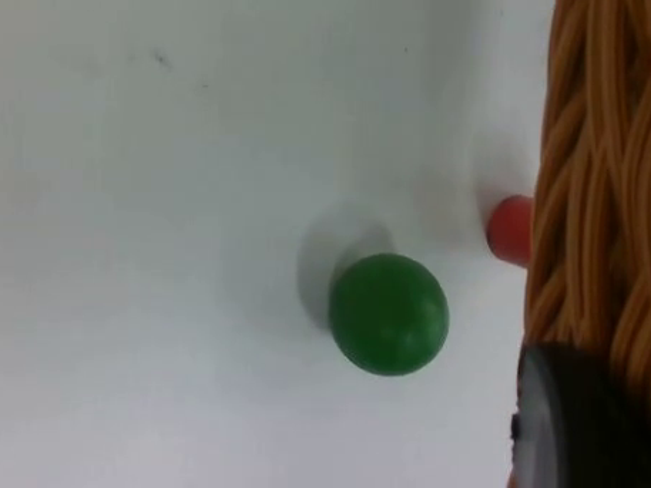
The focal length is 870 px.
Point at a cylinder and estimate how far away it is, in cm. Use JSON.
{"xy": [507, 229], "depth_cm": 35.1}
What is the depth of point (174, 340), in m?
0.30
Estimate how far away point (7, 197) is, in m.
0.28
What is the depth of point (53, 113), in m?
0.28
